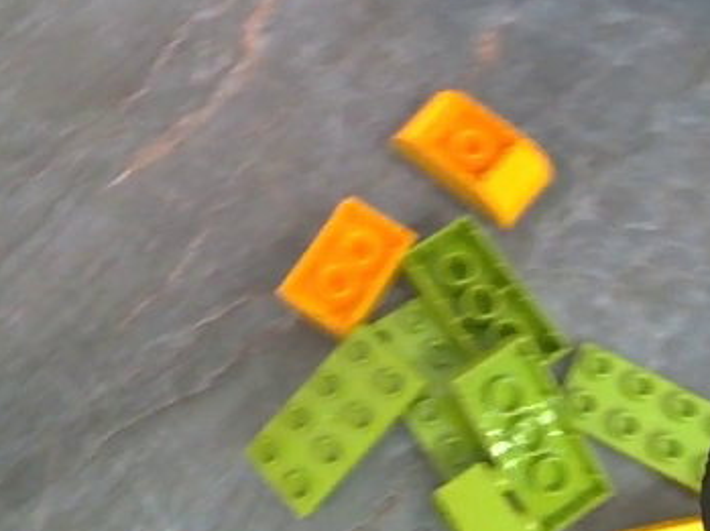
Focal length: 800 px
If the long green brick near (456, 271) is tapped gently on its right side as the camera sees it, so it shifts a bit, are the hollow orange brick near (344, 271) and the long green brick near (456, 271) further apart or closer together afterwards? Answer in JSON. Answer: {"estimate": "closer together"}
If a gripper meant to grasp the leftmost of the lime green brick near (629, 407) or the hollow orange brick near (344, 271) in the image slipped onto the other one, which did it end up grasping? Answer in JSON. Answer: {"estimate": "the lime green brick"}
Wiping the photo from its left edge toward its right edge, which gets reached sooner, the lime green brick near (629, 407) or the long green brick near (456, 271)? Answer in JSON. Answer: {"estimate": "the long green brick"}
